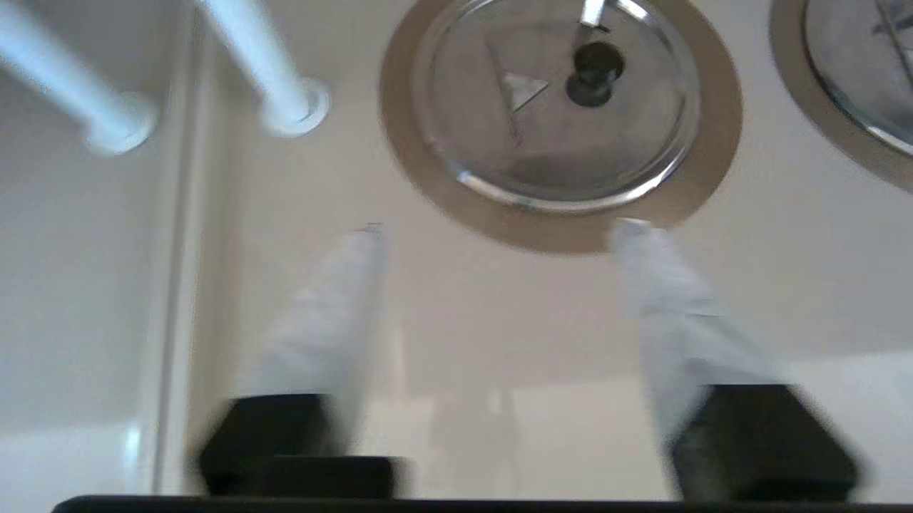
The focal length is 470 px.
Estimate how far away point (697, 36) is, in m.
0.41
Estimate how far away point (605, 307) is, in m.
0.34
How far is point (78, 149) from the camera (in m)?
0.38
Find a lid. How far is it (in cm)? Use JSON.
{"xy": [556, 100], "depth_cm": 39.8}
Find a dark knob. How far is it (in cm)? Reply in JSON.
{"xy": [597, 55], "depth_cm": 39.2}
